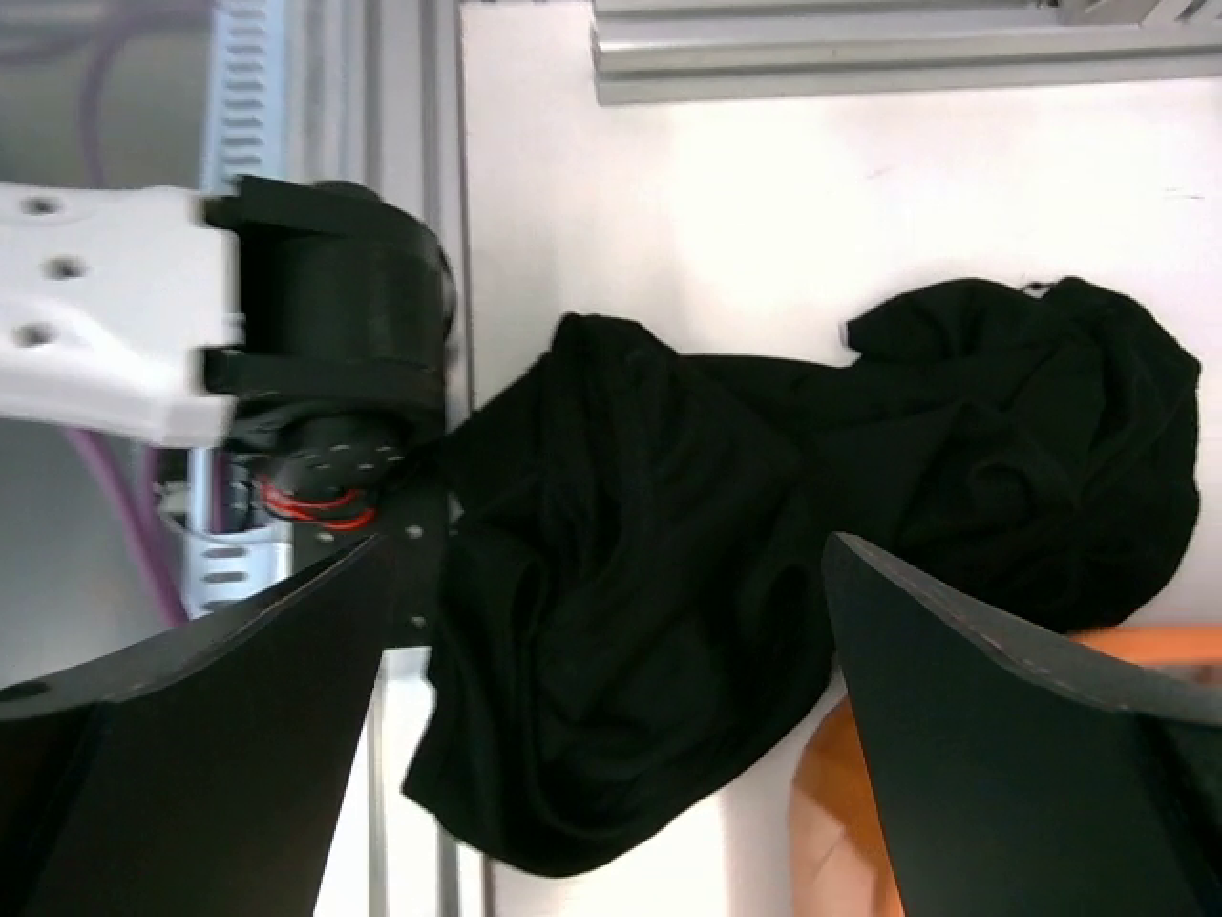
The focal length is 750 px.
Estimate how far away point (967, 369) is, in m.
0.343
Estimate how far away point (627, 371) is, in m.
0.320
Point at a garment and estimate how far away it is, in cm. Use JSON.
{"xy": [634, 635], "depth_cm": 29.3}
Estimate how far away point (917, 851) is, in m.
0.107
